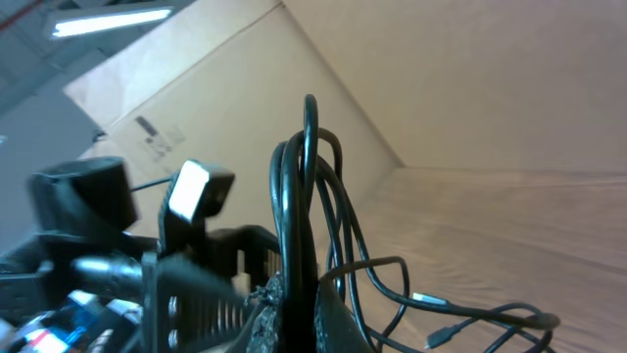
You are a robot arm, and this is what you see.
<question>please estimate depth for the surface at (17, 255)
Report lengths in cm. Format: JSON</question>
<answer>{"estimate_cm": 26.6}</answer>
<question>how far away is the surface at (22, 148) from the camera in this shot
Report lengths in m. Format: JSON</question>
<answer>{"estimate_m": 2.938}</answer>
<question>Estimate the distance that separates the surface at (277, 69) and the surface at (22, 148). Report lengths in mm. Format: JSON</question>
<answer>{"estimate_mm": 3248}</answer>
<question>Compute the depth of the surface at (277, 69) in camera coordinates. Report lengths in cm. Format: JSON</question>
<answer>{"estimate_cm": 98.7}</answer>
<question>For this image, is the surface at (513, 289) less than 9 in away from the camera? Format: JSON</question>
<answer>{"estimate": false}</answer>
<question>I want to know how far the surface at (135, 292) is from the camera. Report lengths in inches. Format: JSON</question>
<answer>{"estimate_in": 9.7}</answer>
